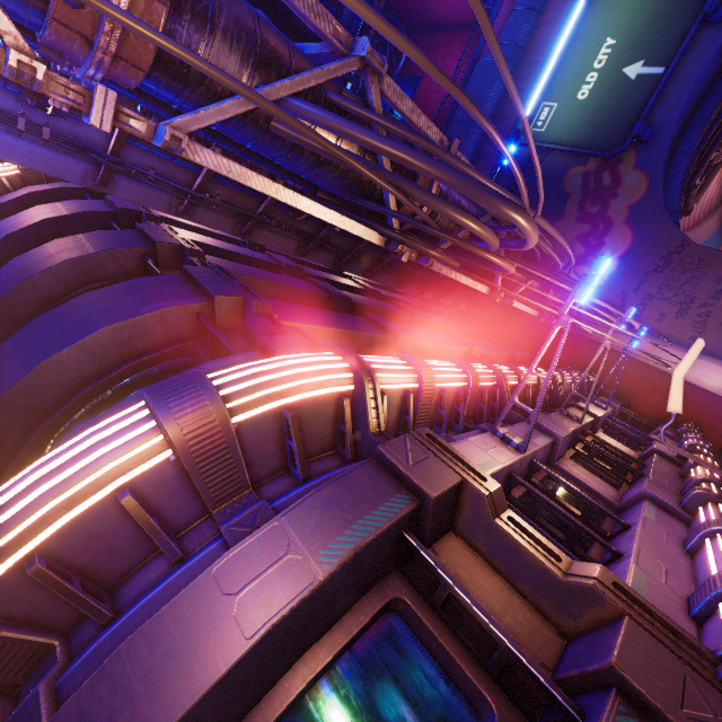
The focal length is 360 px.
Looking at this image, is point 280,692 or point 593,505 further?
point 593,505

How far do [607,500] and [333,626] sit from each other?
6335mm

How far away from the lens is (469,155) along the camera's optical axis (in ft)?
82.6

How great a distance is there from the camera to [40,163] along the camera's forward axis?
20.7 feet

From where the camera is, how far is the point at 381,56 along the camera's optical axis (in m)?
4.61

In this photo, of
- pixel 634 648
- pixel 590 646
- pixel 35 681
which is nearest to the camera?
pixel 634 648

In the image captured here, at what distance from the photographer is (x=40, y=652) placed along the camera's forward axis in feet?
9.87

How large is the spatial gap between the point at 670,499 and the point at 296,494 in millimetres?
6960

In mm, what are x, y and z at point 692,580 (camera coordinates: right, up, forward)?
(4034, -2673, 4398)

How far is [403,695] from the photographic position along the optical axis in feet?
8.98

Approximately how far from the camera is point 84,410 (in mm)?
5219

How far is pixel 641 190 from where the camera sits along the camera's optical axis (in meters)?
17.5

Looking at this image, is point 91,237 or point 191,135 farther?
point 91,237

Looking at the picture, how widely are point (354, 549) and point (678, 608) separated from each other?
3619 millimetres

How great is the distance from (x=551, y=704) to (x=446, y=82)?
452 cm

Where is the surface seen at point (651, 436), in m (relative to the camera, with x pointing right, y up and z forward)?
(5.36, -1.38, 6.66)

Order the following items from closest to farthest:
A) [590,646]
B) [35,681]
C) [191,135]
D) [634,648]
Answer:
[634,648], [590,646], [35,681], [191,135]

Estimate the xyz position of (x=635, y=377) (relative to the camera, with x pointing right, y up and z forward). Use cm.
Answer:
(1443, -86, 1897)

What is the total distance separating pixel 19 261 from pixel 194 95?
5992 millimetres

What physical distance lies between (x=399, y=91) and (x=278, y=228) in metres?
5.48

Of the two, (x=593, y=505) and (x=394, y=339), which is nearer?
(x=593, y=505)

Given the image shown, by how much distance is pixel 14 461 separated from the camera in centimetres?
503

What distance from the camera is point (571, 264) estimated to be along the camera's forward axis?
344 inches
